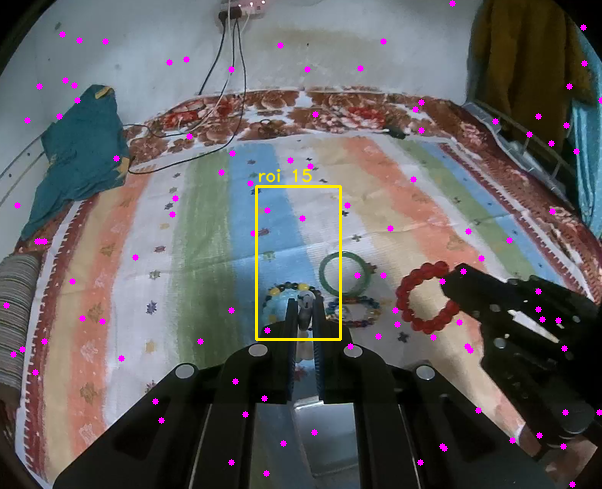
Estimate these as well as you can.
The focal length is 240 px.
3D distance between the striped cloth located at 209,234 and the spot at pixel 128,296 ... 18 cm
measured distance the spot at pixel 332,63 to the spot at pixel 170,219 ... 84 cm
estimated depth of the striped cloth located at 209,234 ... 38 cm
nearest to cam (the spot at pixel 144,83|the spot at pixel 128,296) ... The spot at pixel 128,296
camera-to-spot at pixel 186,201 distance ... 44 cm
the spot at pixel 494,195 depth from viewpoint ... 52 cm
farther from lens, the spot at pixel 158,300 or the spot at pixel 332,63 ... The spot at pixel 332,63
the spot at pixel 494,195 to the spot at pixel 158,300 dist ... 86 cm
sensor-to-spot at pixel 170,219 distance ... 40 cm
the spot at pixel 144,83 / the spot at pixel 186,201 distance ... 67 cm
